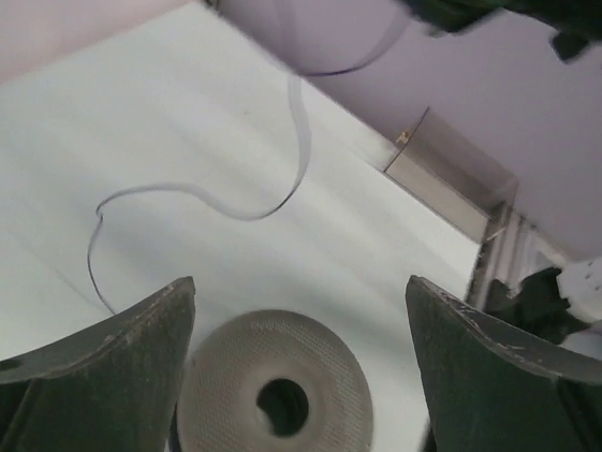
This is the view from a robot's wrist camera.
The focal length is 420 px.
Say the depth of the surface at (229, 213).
It's 0.573 metres away.
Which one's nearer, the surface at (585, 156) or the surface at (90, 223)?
Looks like the surface at (90, 223).
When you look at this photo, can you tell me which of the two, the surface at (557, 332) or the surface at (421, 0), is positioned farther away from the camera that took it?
The surface at (557, 332) is deeper.
